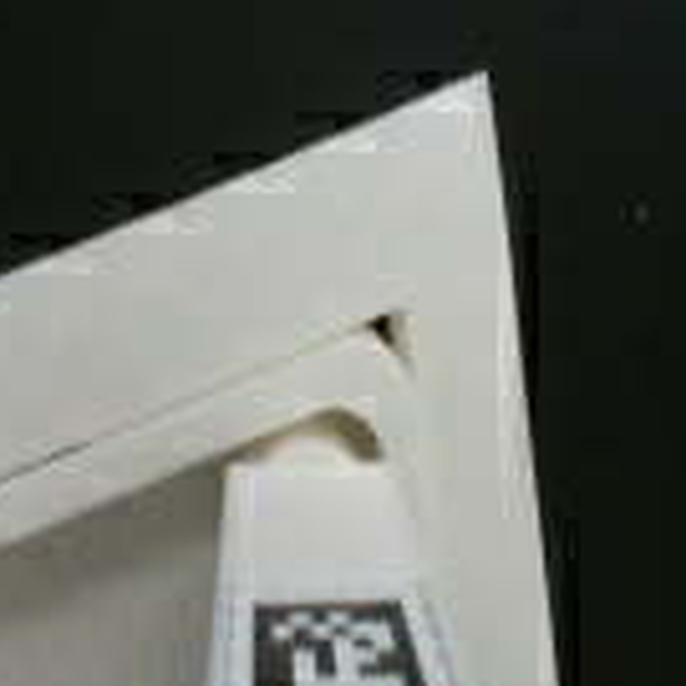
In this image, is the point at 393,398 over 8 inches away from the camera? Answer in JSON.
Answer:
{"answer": false}
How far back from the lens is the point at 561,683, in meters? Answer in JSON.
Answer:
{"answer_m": 0.193}
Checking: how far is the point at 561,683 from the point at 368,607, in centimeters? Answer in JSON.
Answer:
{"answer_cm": 11.0}
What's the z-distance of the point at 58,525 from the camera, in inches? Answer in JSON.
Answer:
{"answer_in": 6.9}
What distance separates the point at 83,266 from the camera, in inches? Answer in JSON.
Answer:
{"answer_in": 5.7}
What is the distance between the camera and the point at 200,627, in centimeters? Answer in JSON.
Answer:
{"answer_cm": 17.9}
